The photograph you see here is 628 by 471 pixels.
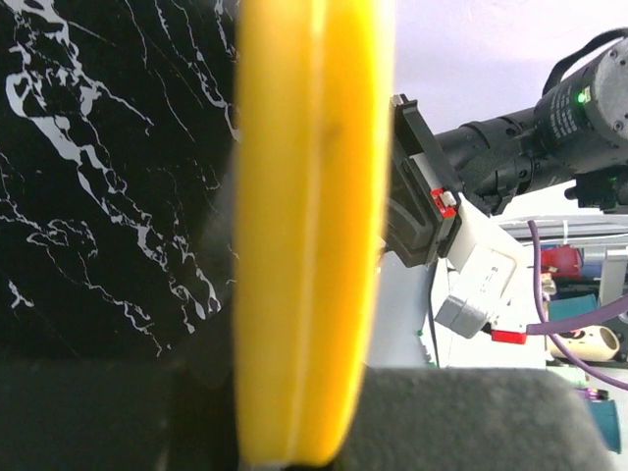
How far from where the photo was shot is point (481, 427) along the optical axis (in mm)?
32

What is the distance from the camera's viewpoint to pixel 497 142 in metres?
0.286

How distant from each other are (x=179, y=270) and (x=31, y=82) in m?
0.139

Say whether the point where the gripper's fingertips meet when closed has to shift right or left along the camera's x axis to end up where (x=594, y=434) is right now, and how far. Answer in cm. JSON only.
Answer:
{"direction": "right", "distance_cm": 3.9}

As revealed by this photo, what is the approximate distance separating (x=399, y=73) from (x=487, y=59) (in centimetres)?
13.1

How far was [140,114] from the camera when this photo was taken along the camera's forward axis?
260 millimetres

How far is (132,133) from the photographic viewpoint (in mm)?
253

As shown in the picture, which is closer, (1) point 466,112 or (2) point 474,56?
(2) point 474,56

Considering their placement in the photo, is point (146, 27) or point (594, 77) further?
point (146, 27)

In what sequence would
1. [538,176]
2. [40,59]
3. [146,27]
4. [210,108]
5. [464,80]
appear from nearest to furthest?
[40,59]
[146,27]
[538,176]
[210,108]
[464,80]

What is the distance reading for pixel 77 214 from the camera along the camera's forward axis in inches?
8.49

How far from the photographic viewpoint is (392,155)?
278 mm

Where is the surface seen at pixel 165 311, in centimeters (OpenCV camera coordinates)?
(-9.7, 5.0, 26.8)

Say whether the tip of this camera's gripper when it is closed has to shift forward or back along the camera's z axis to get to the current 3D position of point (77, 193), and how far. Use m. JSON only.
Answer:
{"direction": "forward", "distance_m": 0.068}

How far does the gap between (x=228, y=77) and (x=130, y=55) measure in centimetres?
9.9

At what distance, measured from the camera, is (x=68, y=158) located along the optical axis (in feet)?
0.700

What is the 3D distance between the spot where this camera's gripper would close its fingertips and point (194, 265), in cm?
16.2

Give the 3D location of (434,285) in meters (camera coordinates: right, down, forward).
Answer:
(0.247, 0.103, 0.907)

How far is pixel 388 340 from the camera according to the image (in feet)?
2.168

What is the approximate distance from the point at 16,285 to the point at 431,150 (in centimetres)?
24.1

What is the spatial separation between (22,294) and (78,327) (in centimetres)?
3.5

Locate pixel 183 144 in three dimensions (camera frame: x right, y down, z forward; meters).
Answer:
(-0.093, -0.064, 0.292)

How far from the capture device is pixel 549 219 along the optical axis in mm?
802

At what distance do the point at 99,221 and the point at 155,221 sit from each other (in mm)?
42

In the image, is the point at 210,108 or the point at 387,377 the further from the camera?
the point at 210,108

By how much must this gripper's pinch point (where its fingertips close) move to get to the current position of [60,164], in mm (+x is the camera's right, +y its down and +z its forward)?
(-115, -57, 61)

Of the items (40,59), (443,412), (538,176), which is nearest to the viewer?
(443,412)
